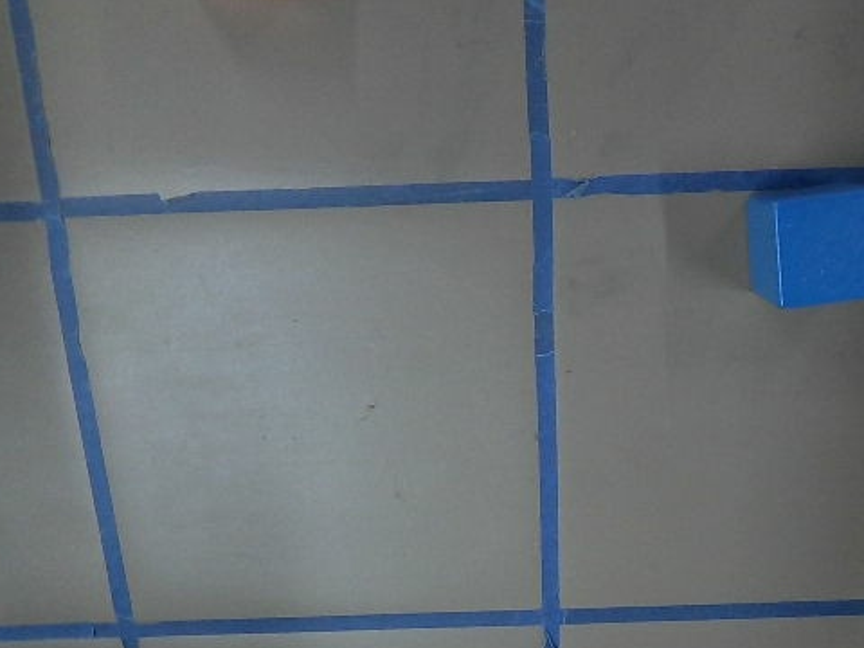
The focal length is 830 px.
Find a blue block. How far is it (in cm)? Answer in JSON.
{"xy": [819, 238], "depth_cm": 37.2}
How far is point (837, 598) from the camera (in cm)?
47.8
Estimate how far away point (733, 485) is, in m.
0.459
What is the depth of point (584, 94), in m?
0.403
